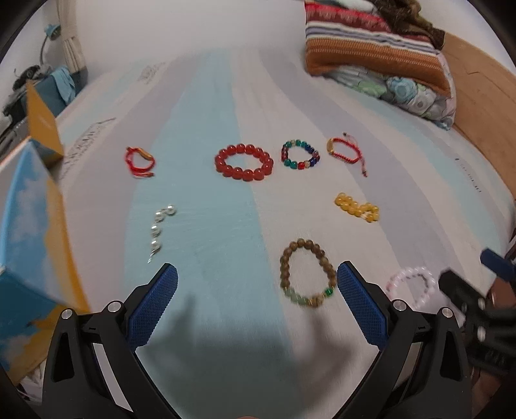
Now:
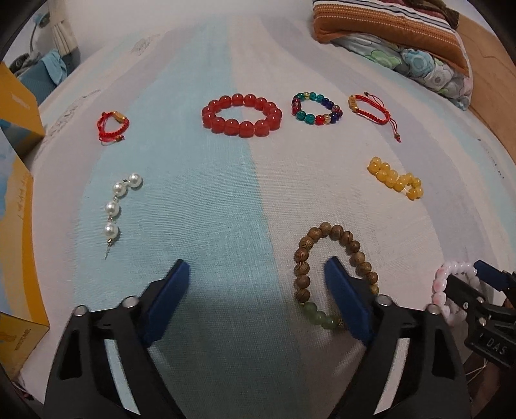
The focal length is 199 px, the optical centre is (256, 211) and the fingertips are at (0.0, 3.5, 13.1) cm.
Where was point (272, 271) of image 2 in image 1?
[266, 269]
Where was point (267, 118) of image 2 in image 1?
[262, 166]
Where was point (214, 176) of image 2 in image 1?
[228, 208]
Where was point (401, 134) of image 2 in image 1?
[369, 169]
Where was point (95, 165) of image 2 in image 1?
[133, 195]
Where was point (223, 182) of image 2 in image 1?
[235, 213]
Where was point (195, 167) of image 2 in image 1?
[215, 202]
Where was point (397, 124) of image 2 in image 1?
[368, 160]
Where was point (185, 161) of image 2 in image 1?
[207, 197]
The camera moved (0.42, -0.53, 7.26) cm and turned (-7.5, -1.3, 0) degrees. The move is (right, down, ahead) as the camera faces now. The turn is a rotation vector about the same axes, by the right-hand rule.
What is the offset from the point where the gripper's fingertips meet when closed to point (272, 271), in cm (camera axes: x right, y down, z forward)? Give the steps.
In image 1: (266, 269)
Lens distortion: small
Without the rotation = (266, 269) rotated by (7.5, 1.3, 0) degrees = (270, 242)
Disparity in y = 242 − 271 = -29 px
Pixels from centre = 242 − 211 = 31 px
Depth = (focal length × move down − pixels from centre × move ahead) ÷ disparity = (199 × (-0.53) − 31 × 7.26) ÷ (-29) = (-105.47 − 225.06) ÷ (-29) = -330.53 ÷ (-29) = 11.4 cm
Right of the camera ≈ 1.0 cm
Down from the camera ≈ 3.6 cm
From the fingertips = (right, down, depth) − fingertips = (1.0, 3.6, 11.4) − (0.0, 3.5, 13.1) = (1.0, 0.1, -1.7) cm
Would closing now pinch that exact spot? yes
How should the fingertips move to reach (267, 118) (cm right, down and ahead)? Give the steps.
In image 1: (262, 166)
Lens distortion: too large to triangulate
Depth by eye ≈ 16.3 cm
Right of the camera ≈ 1.0 cm
Down from the camera ≈ -8.3 cm
From the fingertips = (right, down, depth) − fingertips = (1.0, -8.3, 16.3) − (0.0, 3.5, 13.1) = (1.0, -11.8, 3.2) cm
Would closing now pinch that exact spot? no
